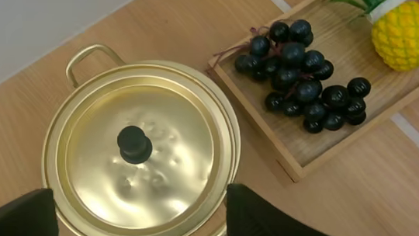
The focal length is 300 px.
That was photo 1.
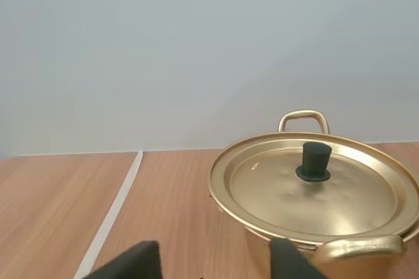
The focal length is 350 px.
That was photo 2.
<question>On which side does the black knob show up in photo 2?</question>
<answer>right</answer>
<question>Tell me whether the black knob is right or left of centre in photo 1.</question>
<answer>left</answer>
